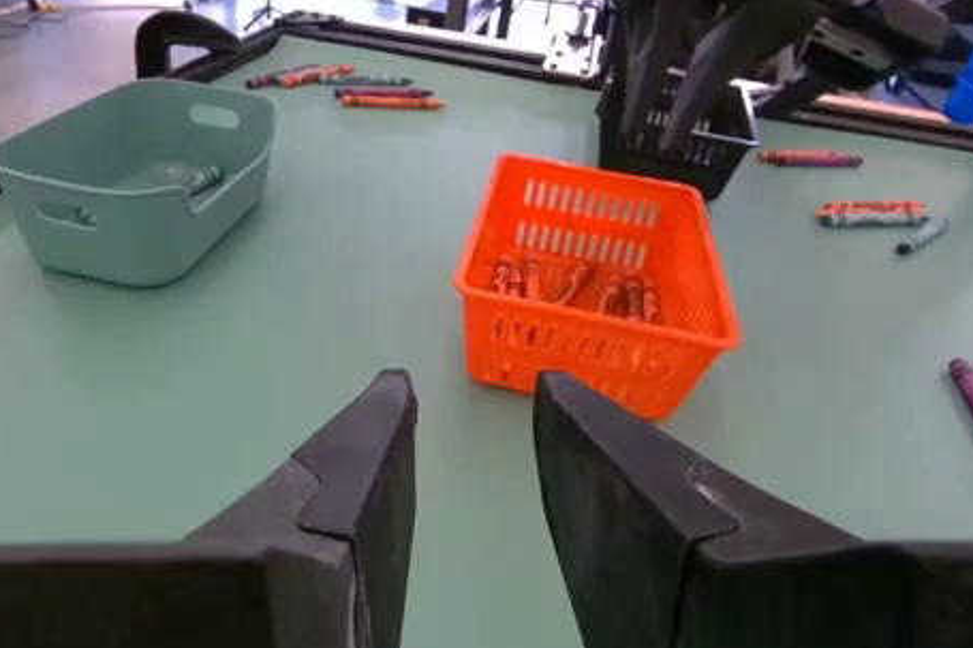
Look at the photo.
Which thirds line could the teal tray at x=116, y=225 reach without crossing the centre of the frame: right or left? Left.
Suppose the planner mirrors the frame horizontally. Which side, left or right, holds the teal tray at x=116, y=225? Right.
